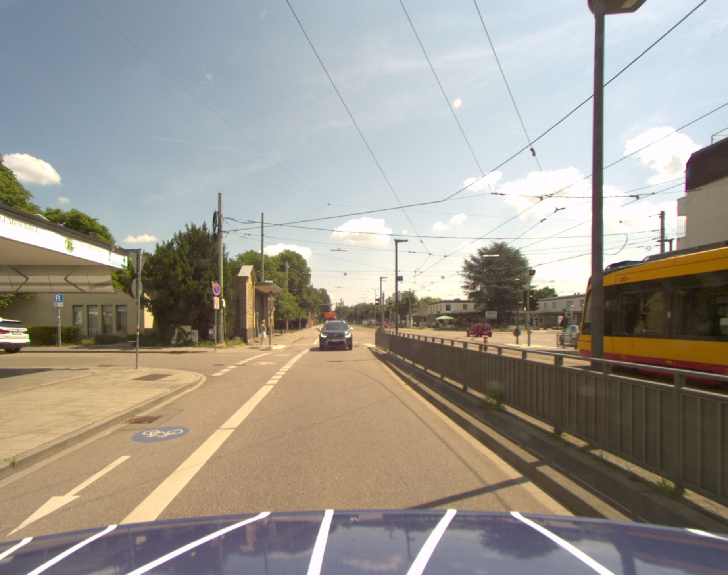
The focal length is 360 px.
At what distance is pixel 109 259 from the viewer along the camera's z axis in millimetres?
9728

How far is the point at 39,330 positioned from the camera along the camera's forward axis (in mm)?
17962

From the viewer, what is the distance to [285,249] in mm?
62504

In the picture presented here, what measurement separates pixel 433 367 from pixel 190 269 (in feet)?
49.8

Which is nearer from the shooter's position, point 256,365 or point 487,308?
point 256,365

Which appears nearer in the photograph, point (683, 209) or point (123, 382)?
point (123, 382)

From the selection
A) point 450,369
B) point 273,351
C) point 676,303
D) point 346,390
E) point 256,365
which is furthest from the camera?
point 273,351

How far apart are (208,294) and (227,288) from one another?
161 centimetres

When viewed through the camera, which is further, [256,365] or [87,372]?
[256,365]

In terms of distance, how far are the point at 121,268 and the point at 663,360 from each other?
1517 centimetres

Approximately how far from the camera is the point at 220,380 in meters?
9.71

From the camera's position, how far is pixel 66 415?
18.2 feet

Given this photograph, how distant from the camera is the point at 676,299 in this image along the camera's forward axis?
390 inches

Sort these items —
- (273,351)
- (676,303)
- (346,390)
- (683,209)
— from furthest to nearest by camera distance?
(683,209) > (273,351) > (676,303) > (346,390)

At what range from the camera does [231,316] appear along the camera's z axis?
22.0 metres

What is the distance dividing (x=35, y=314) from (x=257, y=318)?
14860 millimetres

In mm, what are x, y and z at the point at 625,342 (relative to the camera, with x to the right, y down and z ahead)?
(7519, 1673, 11233)

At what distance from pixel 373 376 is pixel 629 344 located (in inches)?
292

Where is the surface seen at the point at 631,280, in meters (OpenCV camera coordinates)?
(7.56, -0.14, 11.27)

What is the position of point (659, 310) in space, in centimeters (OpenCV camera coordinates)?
(831, 72, 1118)

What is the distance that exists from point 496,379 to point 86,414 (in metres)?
6.90

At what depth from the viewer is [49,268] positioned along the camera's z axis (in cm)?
964

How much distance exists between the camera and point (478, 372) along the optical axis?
6.31 meters
